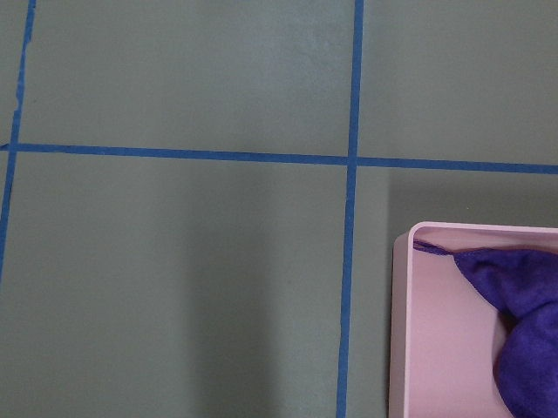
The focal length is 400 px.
Input: Can you tell me which is farther away, pixel (477, 232) or pixel (424, 273)? Reply in plain English.
Output: Pixel (424, 273), by depth.
Input: what depth is pixel (473, 124) at
Reply in plain English.
Output: Depth: 44.8 cm.
Input: how far pixel (473, 124) from pixel (10, 275)
Reply in plain English.
Output: ~55.9 cm
